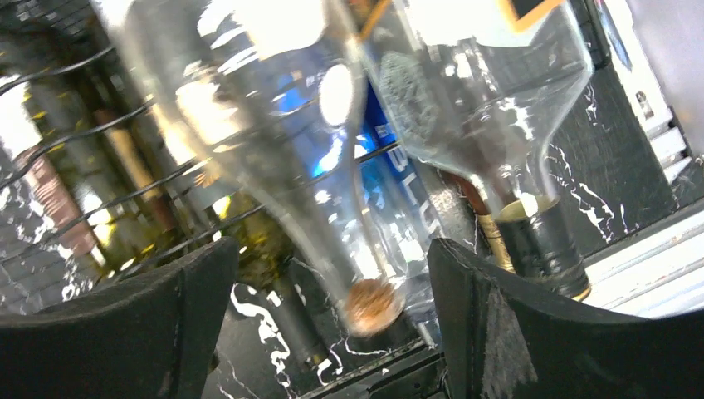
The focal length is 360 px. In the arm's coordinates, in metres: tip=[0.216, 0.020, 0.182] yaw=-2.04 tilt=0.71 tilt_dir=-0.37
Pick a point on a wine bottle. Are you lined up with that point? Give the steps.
Wine bottle: pixel (76, 183)
Spot straight below the gripper: (336, 238)
Gap right in the picture ≈ -0.189 m
Gap up in the picture ≈ 0.015 m
Picture right, in the arm's axes = (cos(yaw), sin(yaw)) = (cos(-2.04), sin(-2.04)) = (-0.452, -0.892)
Picture up, in the arm's axes = (-sin(yaw), cos(yaw)) = (0.892, -0.452)
Move = gap right × picture right + gap up × picture up = -0.189 × (-0.452, -0.892) + 0.015 × (0.892, -0.452) = (0.099, 0.162) m
New position = tip + move = (0.216, 0.020) + (0.099, 0.162) = (0.315, 0.182) m
Distance to move = √(0.099² + 0.162²) = 0.190 m
Lined up (within 0.02 m)? 0.190 ≥ 0.02, so no
